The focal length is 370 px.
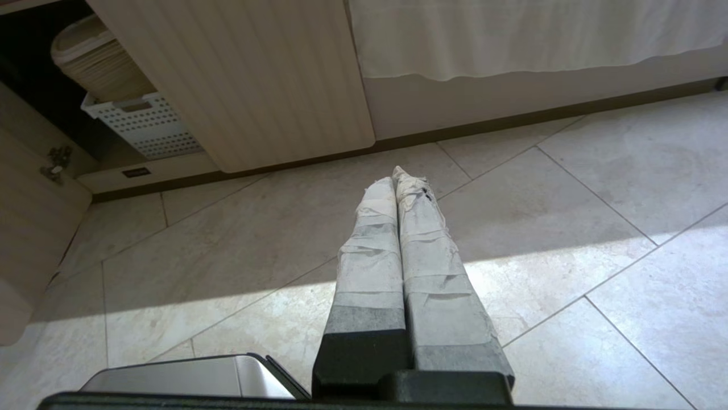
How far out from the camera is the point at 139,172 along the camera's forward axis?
3.165ft

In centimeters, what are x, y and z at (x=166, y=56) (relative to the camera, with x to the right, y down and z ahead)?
(-37.3, -28.1, 68.1)

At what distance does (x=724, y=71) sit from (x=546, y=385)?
83.6cm

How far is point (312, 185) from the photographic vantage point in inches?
37.16

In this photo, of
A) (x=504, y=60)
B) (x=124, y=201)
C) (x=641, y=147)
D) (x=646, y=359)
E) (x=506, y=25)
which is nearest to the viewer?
(x=646, y=359)

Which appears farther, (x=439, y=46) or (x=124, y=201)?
(x=124, y=201)

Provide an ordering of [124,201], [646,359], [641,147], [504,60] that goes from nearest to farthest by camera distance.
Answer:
[646,359] < [504,60] < [641,147] < [124,201]

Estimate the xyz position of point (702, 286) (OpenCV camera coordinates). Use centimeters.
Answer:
(60.2, 14.4, 63.4)

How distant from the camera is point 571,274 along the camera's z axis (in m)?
0.690

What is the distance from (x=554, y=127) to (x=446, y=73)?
35.0 cm

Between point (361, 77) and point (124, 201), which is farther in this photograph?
point (124, 201)

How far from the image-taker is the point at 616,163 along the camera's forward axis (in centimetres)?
80.9

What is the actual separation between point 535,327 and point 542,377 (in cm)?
8.4

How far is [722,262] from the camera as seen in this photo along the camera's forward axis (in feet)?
2.138

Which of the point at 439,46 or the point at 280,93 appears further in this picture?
the point at 280,93

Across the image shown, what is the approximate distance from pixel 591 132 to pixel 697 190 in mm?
241

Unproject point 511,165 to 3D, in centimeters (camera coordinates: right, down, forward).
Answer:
(34.8, -9.4, 85.7)

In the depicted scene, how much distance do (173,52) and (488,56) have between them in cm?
60.6

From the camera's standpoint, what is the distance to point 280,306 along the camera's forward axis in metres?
0.769

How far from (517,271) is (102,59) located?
0.979 m

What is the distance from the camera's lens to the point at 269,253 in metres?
0.850

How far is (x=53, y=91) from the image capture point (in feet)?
3.582

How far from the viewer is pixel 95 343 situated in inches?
31.81
